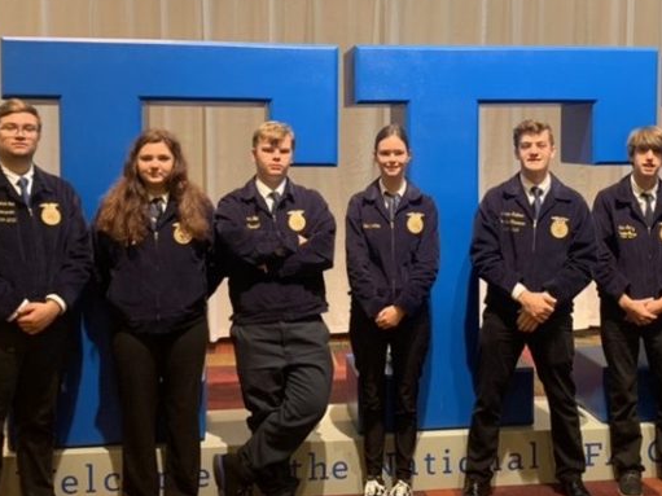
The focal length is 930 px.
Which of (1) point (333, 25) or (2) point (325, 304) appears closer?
(2) point (325, 304)

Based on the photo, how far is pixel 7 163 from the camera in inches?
121

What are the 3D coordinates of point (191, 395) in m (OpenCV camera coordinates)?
(-0.48, 0.51, 3.28)

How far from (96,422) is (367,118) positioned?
3.05 m

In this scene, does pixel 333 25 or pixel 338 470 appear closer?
pixel 338 470

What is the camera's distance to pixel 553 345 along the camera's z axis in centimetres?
338

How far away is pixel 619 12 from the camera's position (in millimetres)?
6058

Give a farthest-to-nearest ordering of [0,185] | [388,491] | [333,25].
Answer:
[333,25]
[388,491]
[0,185]

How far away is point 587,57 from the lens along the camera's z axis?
369 centimetres

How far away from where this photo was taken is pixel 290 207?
10.8 ft

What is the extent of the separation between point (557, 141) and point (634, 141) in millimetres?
2601

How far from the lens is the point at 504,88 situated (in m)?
3.71

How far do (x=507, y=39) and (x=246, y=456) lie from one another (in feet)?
12.3

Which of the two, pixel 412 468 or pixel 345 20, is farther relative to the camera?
pixel 345 20

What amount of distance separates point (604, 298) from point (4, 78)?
94.3 inches

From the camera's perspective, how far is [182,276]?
319 cm

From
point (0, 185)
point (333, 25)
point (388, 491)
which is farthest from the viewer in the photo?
point (333, 25)

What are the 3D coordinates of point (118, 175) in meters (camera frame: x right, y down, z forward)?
(-0.80, -0.28, 3.54)

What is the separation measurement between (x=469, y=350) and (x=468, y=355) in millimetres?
22

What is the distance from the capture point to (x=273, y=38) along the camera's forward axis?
5838mm

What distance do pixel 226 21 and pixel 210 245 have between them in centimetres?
293

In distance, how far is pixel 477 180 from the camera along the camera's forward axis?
3.72 meters

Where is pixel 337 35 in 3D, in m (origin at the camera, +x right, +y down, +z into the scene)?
(0.04, -1.37, 5.92)
